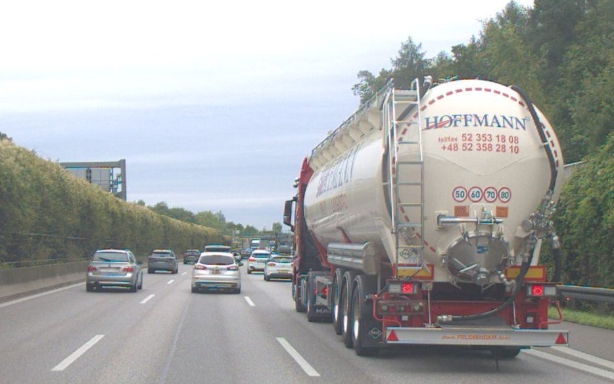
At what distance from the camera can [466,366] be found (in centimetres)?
1424

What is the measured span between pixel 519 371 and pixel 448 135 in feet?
10.4

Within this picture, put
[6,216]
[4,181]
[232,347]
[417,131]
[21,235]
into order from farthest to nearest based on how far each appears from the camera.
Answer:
[21,235]
[6,216]
[4,181]
[232,347]
[417,131]

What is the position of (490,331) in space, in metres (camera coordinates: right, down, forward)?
(2.27, 1.64, 13.27)

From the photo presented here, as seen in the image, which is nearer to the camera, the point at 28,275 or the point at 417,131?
the point at 417,131

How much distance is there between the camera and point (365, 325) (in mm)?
15799

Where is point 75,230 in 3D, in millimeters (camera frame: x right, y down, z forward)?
(-11304, 1777, 51280)

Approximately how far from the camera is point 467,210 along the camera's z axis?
43.0 ft

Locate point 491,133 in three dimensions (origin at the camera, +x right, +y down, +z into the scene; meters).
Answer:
(2.22, -0.68, 13.12)

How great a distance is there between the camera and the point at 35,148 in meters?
41.1

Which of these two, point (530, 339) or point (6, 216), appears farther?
point (6, 216)

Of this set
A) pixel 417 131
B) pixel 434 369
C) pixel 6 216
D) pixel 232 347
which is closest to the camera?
pixel 417 131

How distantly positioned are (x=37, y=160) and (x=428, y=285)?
29959 millimetres

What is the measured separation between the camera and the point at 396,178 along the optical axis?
1349 cm

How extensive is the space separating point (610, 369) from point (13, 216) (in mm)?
24556

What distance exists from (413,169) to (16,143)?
2729 cm

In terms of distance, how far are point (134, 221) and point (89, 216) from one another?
24005 mm

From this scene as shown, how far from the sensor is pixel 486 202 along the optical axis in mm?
13039

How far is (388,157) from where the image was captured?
1417cm

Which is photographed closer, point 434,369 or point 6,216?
point 434,369

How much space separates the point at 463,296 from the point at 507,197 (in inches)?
135

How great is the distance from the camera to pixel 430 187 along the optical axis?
13.3 metres

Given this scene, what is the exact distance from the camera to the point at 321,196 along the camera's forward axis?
72.5 feet
